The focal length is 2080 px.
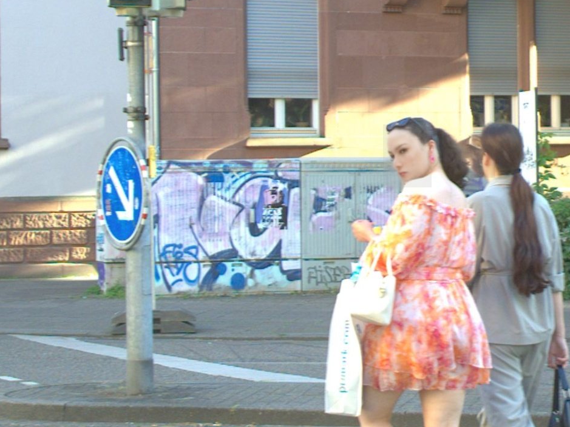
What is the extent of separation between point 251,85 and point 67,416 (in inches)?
691

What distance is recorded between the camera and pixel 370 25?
30.2 m

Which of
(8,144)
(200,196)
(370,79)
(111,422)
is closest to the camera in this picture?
(111,422)

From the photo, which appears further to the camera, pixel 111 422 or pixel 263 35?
pixel 263 35

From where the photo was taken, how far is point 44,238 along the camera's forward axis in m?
28.5

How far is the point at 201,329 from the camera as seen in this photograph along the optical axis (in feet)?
68.7

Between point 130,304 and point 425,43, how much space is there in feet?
28.1

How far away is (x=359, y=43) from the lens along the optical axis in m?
30.2

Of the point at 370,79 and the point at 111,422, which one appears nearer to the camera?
the point at 111,422

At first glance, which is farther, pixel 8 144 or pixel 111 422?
pixel 8 144

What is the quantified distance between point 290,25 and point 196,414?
60.0ft

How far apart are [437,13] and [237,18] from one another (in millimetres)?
3147

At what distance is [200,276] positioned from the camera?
977 inches

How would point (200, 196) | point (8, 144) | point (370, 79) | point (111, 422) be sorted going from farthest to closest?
1. point (370, 79)
2. point (8, 144)
3. point (200, 196)
4. point (111, 422)

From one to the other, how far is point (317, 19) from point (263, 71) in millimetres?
1196

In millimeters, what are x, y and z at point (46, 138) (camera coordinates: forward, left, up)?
(28638, 3257, 1021)

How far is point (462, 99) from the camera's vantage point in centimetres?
3083

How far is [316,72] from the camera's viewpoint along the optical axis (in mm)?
30186

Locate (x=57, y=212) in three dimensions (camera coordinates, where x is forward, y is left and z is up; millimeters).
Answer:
(28527, 3097, 13)

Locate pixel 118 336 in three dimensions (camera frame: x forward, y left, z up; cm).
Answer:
(2087, 165, -123)

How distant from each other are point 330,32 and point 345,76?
0.68 meters

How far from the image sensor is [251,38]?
2956 centimetres

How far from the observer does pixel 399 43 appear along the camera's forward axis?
30.4 m
